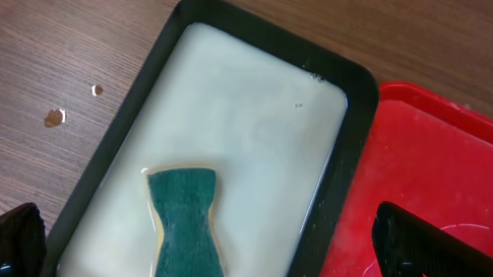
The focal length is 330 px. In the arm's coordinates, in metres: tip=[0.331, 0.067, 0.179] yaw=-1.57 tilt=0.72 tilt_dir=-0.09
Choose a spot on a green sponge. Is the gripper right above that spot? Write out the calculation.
Green sponge: pixel (182, 188)
Where the gripper would land: (190, 203)
Gap right in the image ~ -0.006 m
Gap up in the image ~ 0.012 m
Image right, in the arm's axes = (cos(yaw), sin(yaw)) = (cos(-1.57), sin(-1.57)) = (0.001, -1.000)
Image up, in the arm's axes = (-sin(yaw), cos(yaw)) = (1.000, 0.001)
Move = gap right * image right + gap up * image up = -0.006 * (0.001, -1.000) + 0.012 * (1.000, 0.001) = (0.012, 0.006) m
New position = tip + move = (0.331, 0.067) + (0.012, 0.006) = (0.343, 0.073) m
Length of the move = sqrt(0.012**2 + 0.006**2) = 0.013 m
Lined up (within 0.02 m)? 0.013 < 0.02, so yes
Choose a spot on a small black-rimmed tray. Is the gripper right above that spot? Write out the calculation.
Small black-rimmed tray: pixel (250, 105)
Where the gripper would land: (190, 203)
Gap right in the image ~ 0.054 m
Gap up in the image ~ 0.087 m
Image right, in the arm's axes = (cos(yaw), sin(yaw)) = (cos(-1.57), sin(-1.57)) = (0.001, -1.000)
Image up, in the arm's axes = (-sin(yaw), cos(yaw)) = (1.000, 0.001)
Move = gap right * image right + gap up * image up = 0.054 * (0.001, -1.000) + 0.087 * (1.000, 0.001) = (0.087, -0.054) m
New position = tip + move = (0.331, 0.067) + (0.087, -0.054) = (0.418, 0.013) m
Length of the move = sqrt(0.087**2 + (-0.054)**2) = 0.102 m
Lined up (within 0.02 m)? 0.102 >= 0.02, so no
